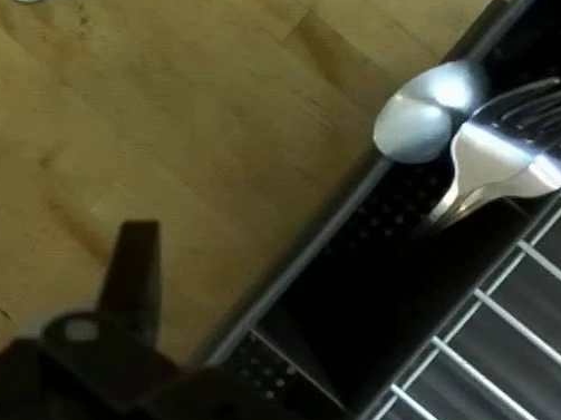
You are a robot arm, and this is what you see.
**Question:** From the camera's point of view, is the spoon seen at (422, 119) or the bench seen at (170, 80) farther away?
**Answer:** The bench is the farther one.

**Question:** Estimate how far from the lens the spot at (3, 296) is. Round it.
**Answer:** I'd estimate 46 centimeters.

**Question:** What's the 3D distance the spoon seen at (422, 119) to the bench seen at (170, 80)? Round it.
**Answer:** 20 centimeters or so.

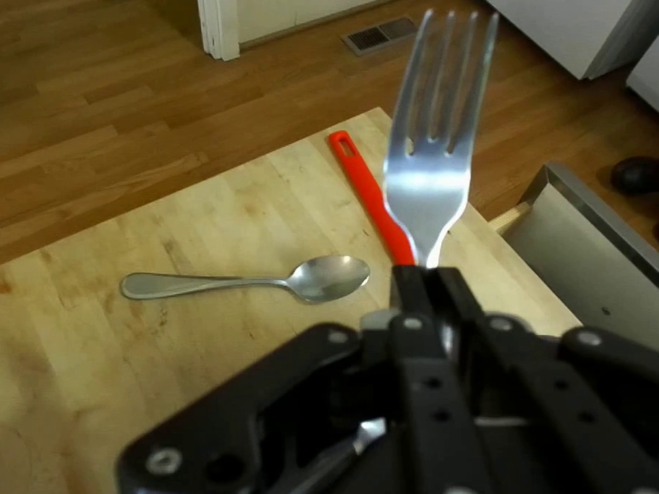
**Question:** From the camera's point of view, is the spot at (383, 50) or the silver fork seen at (427, 185) farther away?
**Answer:** The spot at (383, 50) is the farther one.

**Question:** Estimate how far from the lens the spot at (212, 440) is. Round it.
**Answer:** I'd estimate 9 centimeters.

**Question:** What's the 3D distance the silver fork seen at (427, 185) to the spot at (383, 50)? Round it.
**Answer:** 199 centimeters or so.

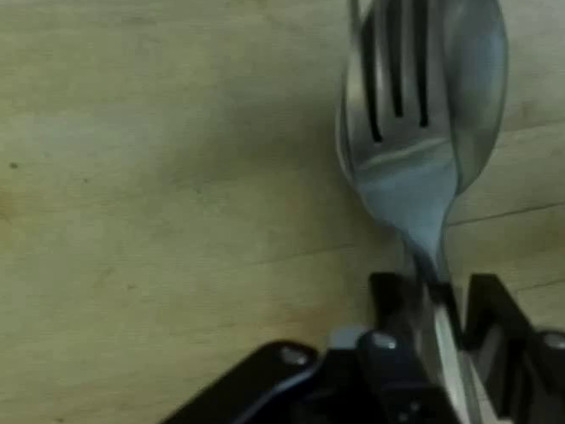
**Question:** Estimate how far from the lens the spoon seen at (481, 58) is. Round it.
**Answer:** I'd estimate 14 centimeters.

**Question:** What's the 3D distance the spoon seen at (481, 58) to the spot at (336, 352)? Round it.
**Answer:** 7 centimeters or so.

